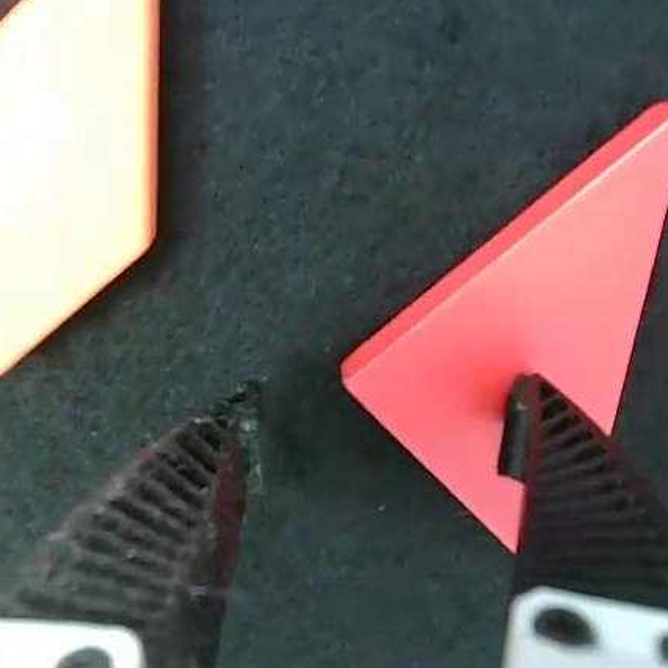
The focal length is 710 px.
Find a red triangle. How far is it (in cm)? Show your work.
Location: (546, 300)
Edges: (422, 461), (667, 209)
Size in the image = sqrt((667 - 422)^2 + (461 - 209)^2) = 351 px
Actual size: about 5.9 cm
Depth = focal length * actual size / size in the image = 710 * 5.9 / 351 = 11.9 cm
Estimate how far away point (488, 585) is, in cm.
14.6
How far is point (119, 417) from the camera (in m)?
0.127
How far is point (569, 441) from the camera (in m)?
0.106
